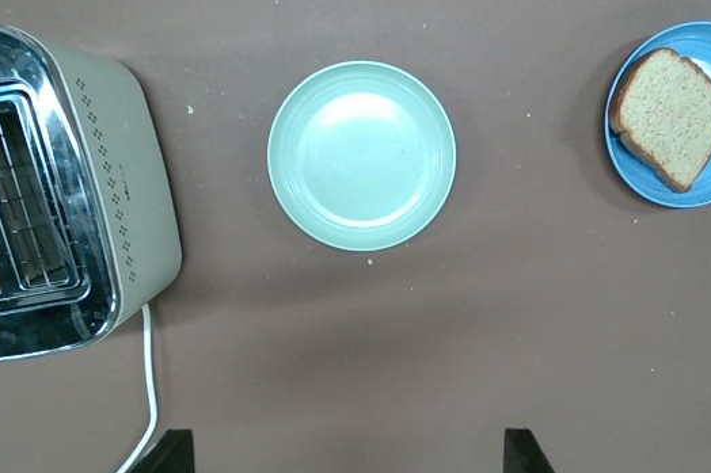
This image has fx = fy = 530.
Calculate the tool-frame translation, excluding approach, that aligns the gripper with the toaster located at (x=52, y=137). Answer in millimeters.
Left by 232 mm and up by 119 mm.

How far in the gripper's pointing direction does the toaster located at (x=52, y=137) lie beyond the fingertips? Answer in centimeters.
About 22.7 cm.

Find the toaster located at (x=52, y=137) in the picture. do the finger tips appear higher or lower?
Lower.

